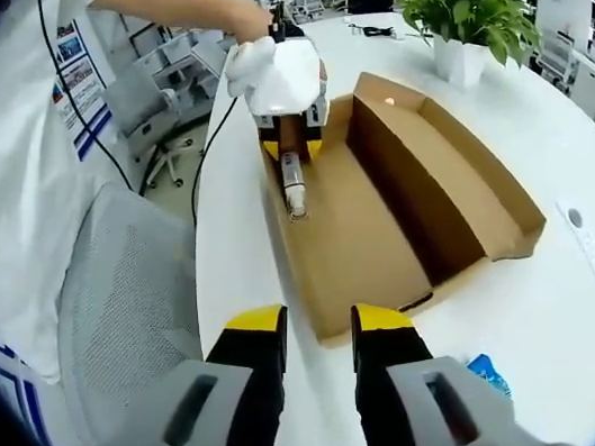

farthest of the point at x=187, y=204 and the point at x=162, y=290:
The point at x=187, y=204.
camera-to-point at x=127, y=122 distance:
161.1 centimetres.
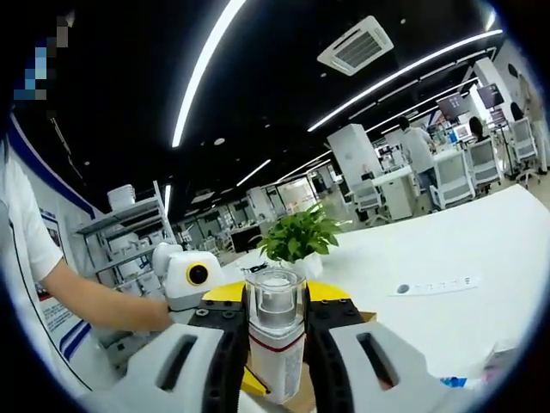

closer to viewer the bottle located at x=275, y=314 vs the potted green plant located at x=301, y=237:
The bottle.
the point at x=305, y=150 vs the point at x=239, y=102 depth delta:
316.9 centimetres.
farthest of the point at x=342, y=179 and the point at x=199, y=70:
The point at x=342, y=179.
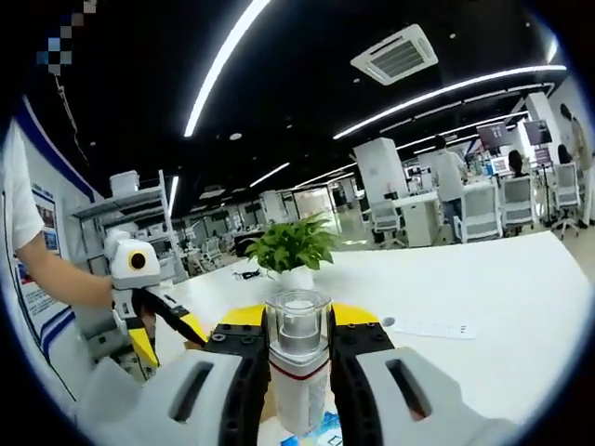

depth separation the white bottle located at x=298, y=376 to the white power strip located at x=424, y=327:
27.4 centimetres.
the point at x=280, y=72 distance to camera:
180.5 centimetres.
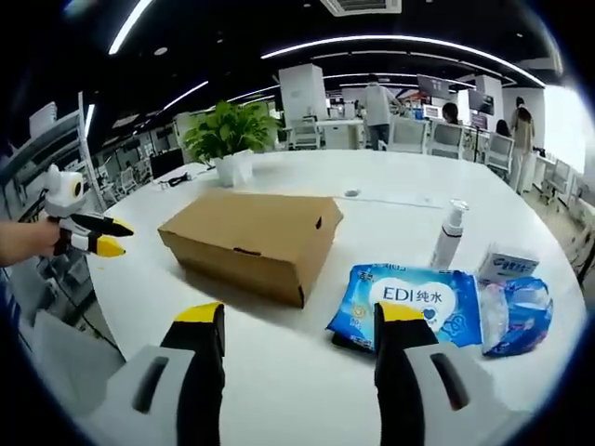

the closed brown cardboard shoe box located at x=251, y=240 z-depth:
23.8 centimetres.
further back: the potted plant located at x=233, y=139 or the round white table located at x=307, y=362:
The potted plant.
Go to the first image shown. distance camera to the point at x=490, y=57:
49.6 centimetres.
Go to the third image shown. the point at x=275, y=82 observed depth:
196.3 centimetres.
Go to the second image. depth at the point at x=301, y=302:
8.9 centimetres.
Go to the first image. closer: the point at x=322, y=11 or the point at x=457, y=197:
The point at x=457, y=197.
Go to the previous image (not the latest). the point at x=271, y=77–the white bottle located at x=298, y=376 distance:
249.9 centimetres.
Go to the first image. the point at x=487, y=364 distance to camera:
13.7 centimetres.
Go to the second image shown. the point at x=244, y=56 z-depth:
144.3 centimetres.
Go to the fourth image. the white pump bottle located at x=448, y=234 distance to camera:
20.2 centimetres.
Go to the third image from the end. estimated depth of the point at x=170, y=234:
194.1 centimetres.
